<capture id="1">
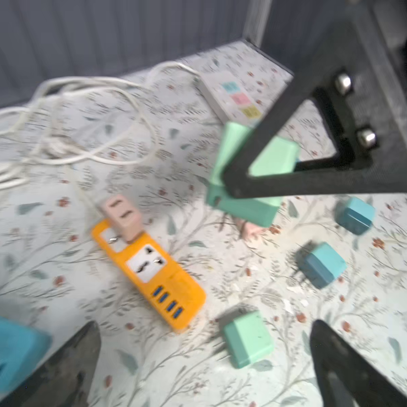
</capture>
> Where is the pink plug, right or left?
left
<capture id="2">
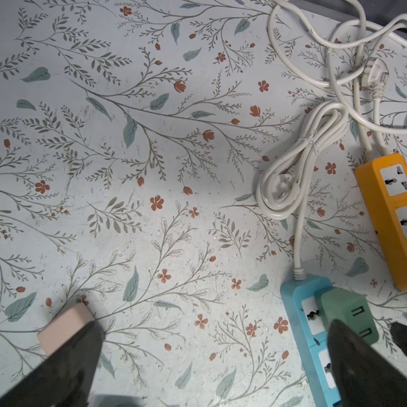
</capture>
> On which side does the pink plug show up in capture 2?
left
